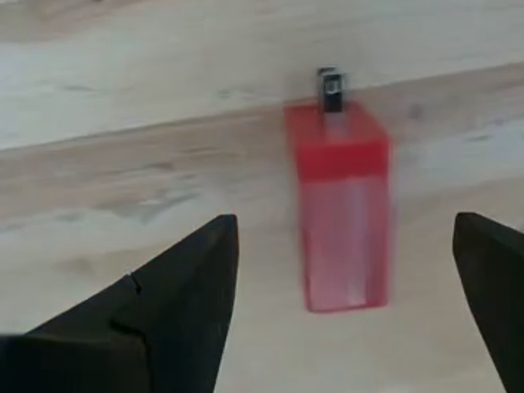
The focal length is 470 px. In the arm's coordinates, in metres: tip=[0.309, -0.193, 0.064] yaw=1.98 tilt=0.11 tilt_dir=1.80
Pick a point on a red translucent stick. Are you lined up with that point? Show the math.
Red translucent stick: at (339, 206)
Where the gripper would land: (329, 183)
Offset right in the picture ≈ 0.003 m
Offset up in the picture ≈ -0.007 m
Picture right, in the arm's axes = (cos(yaw), sin(yaw)) = (cos(1.98), sin(1.98)) = (-0.398, 0.917)
Picture up, in the arm's axes = (-sin(yaw), cos(yaw)) = (-0.917, -0.398)
Move = offset right · picture right + offset up · picture up = 0.003 · (-0.398, 0.917) + (-0.007) · (-0.917, -0.398) = (0.005, 0.006) m
New position = tip + move = (0.309, -0.193) + (0.005, 0.006) = (0.314, -0.187) m
Distance to move = √(0.005² + 0.006²) = 0.008 m
Lined up (within 0.02 m)? 0.008 < 0.02, so yes
